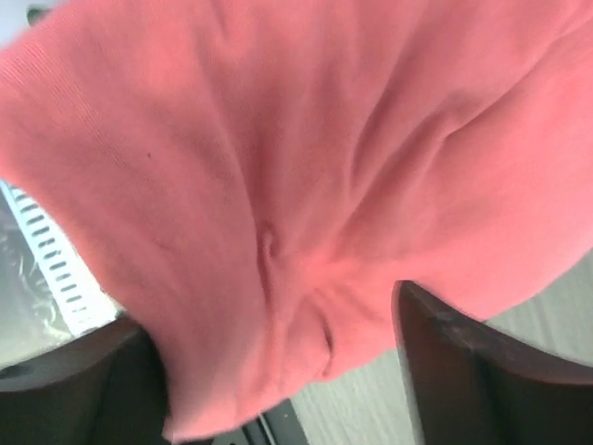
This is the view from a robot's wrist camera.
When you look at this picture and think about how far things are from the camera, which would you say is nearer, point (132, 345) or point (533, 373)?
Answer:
point (533, 373)
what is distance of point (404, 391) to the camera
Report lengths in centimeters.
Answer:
38.6 cm
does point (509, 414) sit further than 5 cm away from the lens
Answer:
yes
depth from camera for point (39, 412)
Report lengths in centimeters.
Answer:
6.3 cm
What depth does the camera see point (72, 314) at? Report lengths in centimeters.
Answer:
40.9 cm
